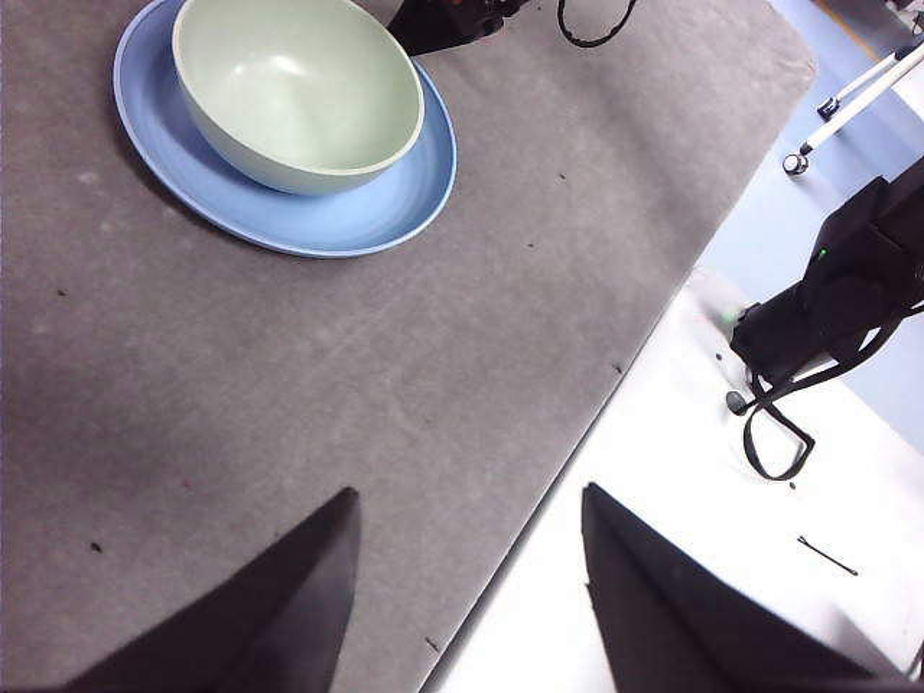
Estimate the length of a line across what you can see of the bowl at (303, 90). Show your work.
Actual size ≈ 13.5 cm
Edge pixels: (185, 97), (422, 97)
Size in pixels = 422 − 185 = 237 px
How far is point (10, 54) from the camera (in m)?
0.35
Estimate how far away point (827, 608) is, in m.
0.45
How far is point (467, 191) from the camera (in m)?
0.46
